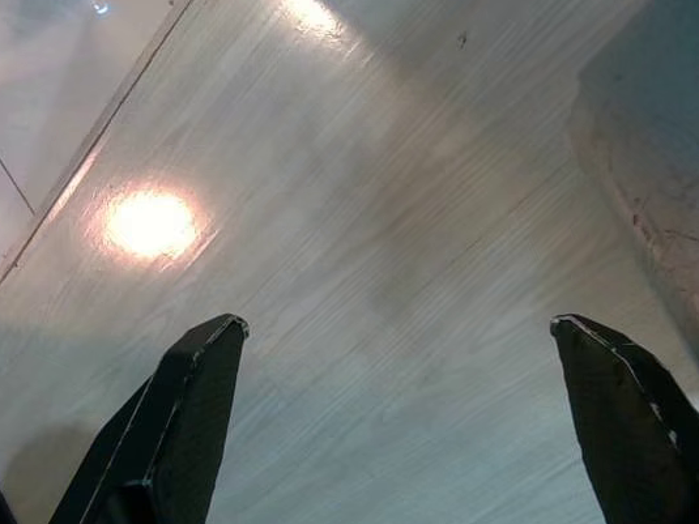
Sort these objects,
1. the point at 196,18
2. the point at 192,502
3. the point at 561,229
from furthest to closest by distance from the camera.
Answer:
the point at 196,18 → the point at 561,229 → the point at 192,502

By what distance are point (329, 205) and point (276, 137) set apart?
0.07m

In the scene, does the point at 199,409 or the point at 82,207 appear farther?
the point at 82,207

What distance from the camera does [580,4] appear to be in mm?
320

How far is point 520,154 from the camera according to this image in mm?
344

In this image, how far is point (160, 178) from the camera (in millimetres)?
481

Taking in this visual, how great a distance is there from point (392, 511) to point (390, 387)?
0.09 m

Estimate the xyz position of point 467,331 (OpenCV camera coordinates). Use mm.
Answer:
(82, 48, 369)

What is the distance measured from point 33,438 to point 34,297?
14.8 centimetres

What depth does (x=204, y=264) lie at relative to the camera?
1.524ft

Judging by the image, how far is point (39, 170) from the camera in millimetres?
559

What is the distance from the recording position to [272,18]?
1.381ft

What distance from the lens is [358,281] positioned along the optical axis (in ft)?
1.32

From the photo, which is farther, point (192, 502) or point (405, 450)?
point (405, 450)

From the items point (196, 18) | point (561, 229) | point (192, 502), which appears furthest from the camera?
point (196, 18)

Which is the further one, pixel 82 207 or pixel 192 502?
pixel 82 207

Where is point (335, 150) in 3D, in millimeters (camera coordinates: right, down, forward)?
(-11, -85, 404)

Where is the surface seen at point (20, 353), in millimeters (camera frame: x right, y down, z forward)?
(-352, 98, 579)

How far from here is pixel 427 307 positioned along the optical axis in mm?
380

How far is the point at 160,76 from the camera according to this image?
476mm

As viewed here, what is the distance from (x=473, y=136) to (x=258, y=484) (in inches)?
12.95

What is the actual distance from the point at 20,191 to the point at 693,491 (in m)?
0.65

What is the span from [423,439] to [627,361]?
1.065 ft
